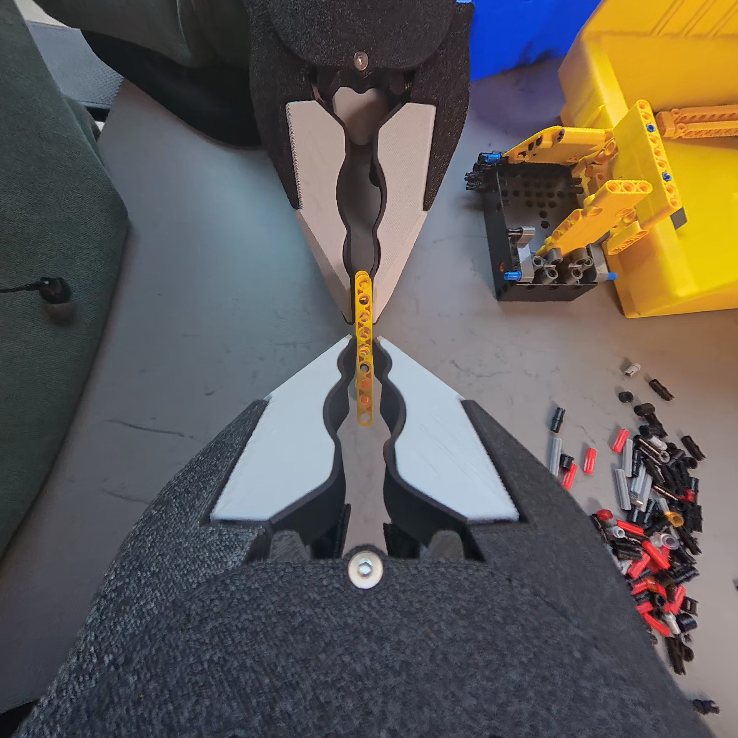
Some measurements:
Input: Tell me how far into the scene point [426, 58] sits, measured from the camera. Round it.
Output: 12 centimetres.
Input: distance camera point [252, 185]
Round it.
Output: 22 centimetres.
Input: How much distance separates the camera from point [557, 261]? Round it.
Output: 19 centimetres.
Input: What's the distance from my viewpoint to point [681, 158]? Round it.
Output: 26 centimetres.
Input: please estimate depth for point [513, 64]
Round it.
Output: 26 centimetres.
Input: Which is closer: point [125, 505], point [193, 469]?
Output: Point [193, 469].
